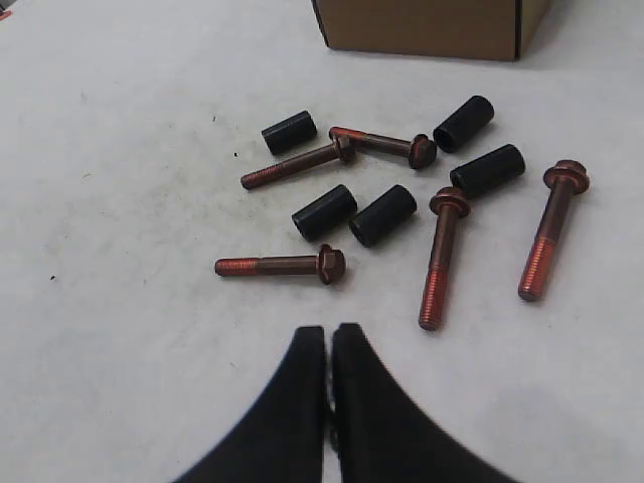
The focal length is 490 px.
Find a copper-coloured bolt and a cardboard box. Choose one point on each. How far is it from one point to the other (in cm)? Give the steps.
Copper-coloured bolt: at (327, 264), depth ≈ 24.1 cm
Cardboard box: at (475, 29), depth ≈ 32.0 cm
Gap across the image ≈ 17.3 cm
Depth gap = 32.0 - 24.1 = 7.9 cm
Straight-line distance = sqrt(gap across the image^2 + depth gap^2) = sqrt(17.3^2 + 7.9^2) = 19.0 cm
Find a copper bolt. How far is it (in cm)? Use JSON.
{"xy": [419, 151], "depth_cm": 27.7}
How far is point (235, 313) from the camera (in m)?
0.25
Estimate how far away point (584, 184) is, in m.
0.24
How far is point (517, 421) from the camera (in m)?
0.18
